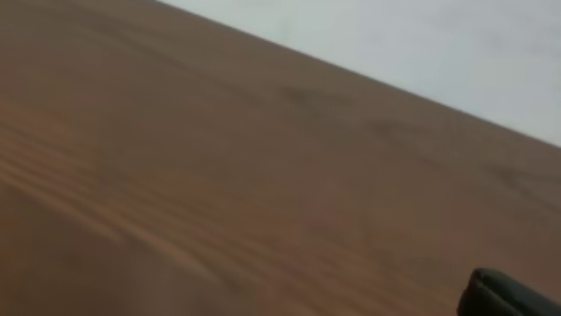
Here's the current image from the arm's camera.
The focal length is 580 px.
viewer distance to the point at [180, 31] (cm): 58.1
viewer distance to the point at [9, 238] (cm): 30.3
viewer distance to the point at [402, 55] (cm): 62.0
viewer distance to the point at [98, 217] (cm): 33.9
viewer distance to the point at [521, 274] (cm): 44.5
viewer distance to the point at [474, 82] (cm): 62.5
